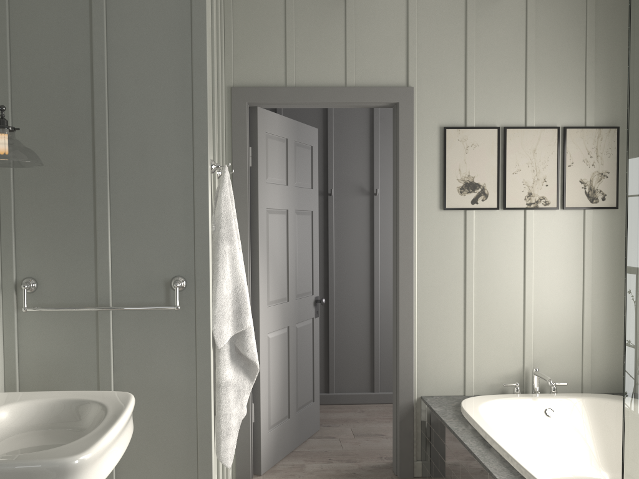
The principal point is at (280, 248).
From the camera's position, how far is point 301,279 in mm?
3588

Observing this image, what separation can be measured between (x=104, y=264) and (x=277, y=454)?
6.14ft

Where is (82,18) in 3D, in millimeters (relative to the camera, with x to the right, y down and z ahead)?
(-717, -832, 1997)

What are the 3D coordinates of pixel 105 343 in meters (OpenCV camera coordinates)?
(-0.65, 0.35, 2.03)

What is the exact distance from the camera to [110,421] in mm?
1514

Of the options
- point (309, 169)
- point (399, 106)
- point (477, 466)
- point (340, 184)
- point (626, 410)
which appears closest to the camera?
point (626, 410)

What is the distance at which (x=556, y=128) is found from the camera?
10.1 feet

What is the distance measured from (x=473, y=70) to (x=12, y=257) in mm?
2516

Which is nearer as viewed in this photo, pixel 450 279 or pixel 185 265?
pixel 185 265

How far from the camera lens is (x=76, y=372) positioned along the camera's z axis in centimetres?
204

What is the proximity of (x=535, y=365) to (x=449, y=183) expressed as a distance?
1152 mm

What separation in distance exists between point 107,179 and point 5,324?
65cm

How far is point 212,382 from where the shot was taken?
6.82ft

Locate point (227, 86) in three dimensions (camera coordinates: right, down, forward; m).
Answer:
(-0.29, -0.89, 3.02)

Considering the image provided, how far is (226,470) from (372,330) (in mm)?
1938

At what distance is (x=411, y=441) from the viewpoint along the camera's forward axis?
10.2ft

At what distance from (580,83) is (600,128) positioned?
0.91ft

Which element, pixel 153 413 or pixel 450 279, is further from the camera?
pixel 450 279

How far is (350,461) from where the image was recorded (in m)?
3.35

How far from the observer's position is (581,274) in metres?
3.13

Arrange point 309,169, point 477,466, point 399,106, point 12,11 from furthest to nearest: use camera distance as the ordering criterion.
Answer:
point 309,169 → point 399,106 → point 477,466 → point 12,11

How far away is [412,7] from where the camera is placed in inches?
119

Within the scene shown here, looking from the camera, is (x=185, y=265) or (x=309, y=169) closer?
(x=185, y=265)
